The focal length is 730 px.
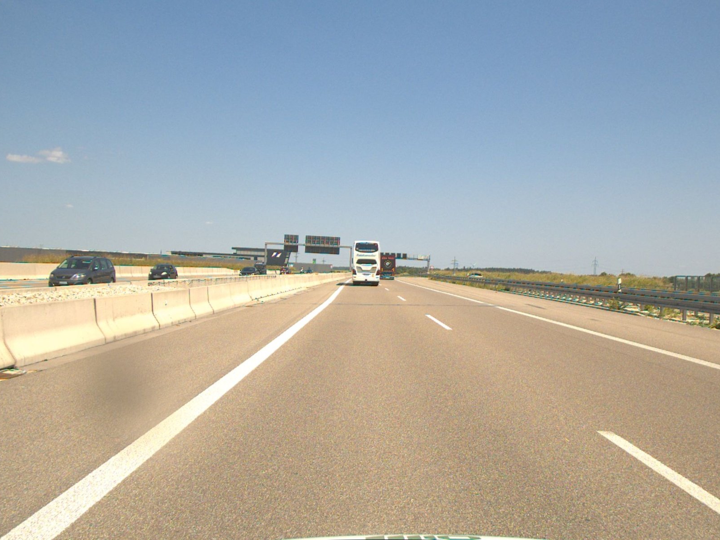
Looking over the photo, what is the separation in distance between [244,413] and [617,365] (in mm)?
7088

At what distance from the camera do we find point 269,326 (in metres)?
19.3

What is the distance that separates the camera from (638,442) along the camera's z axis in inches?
260

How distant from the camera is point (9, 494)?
4.98 metres

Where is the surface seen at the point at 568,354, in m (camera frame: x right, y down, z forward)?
(3.95, 1.54, 13.65)

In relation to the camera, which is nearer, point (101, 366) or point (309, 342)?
point (101, 366)

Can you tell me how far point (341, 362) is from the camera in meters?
12.1

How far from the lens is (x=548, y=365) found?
471 inches

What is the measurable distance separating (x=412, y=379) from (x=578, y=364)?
3535 mm

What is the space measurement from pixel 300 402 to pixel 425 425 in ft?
6.14

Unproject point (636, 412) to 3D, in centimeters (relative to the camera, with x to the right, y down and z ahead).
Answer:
(311, 152, 806)

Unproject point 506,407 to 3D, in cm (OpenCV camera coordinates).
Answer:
(167, 149, 825)

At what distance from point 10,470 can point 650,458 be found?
200 inches

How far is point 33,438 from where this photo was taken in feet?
21.8

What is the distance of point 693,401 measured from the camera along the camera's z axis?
8827 millimetres

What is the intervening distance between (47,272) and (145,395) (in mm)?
53530

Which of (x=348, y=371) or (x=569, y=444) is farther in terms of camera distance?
(x=348, y=371)

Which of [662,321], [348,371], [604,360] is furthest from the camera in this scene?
[662,321]

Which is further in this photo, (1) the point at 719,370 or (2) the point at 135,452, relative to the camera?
(1) the point at 719,370

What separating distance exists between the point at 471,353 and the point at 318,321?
8.44 m

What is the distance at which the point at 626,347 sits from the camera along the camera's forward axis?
15.3 metres

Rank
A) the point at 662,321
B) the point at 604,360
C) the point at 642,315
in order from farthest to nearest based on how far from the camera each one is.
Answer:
the point at 642,315 > the point at 662,321 > the point at 604,360

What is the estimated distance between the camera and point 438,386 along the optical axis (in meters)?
9.67
